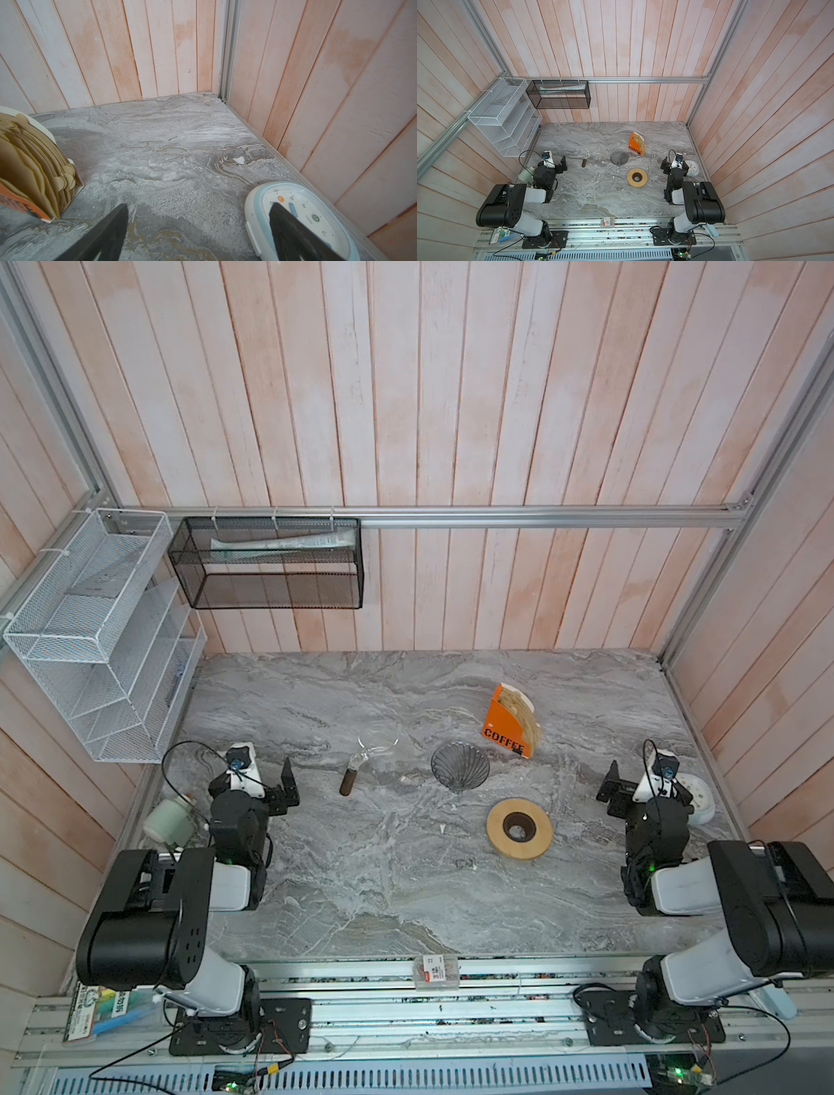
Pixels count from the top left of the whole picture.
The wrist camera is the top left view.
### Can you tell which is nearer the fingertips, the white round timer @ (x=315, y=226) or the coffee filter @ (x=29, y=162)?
The white round timer

